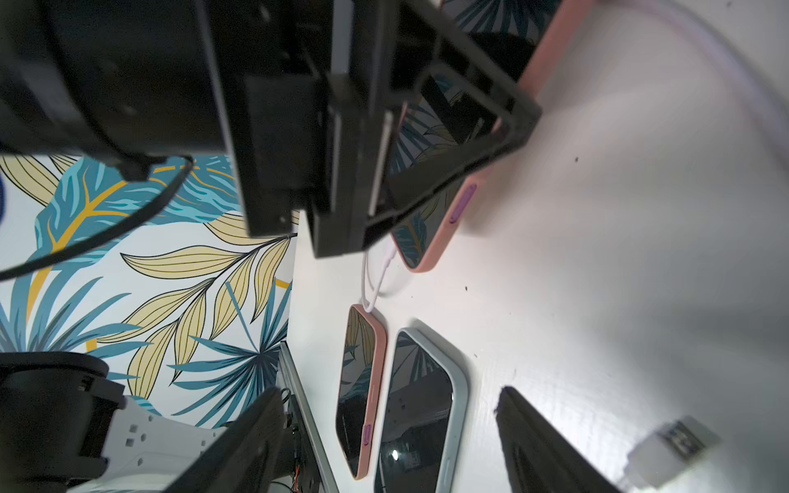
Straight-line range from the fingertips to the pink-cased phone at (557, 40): 121 millimetres.
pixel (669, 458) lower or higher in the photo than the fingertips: Lower.
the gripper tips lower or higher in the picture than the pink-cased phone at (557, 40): Lower.
